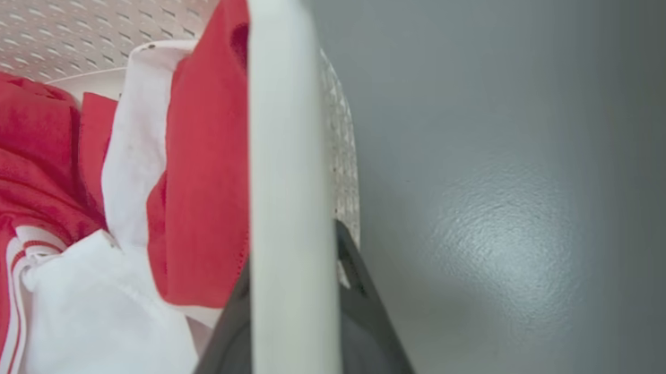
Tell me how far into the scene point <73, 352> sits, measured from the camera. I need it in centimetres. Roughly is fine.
Around 16 cm
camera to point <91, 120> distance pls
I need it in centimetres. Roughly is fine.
Around 20 cm
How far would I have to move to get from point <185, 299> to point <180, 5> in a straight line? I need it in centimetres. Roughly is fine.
Around 13 cm
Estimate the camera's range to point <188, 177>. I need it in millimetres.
Around 141 mm
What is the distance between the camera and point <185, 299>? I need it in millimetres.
Around 145 mm
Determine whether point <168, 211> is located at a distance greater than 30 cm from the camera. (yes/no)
No
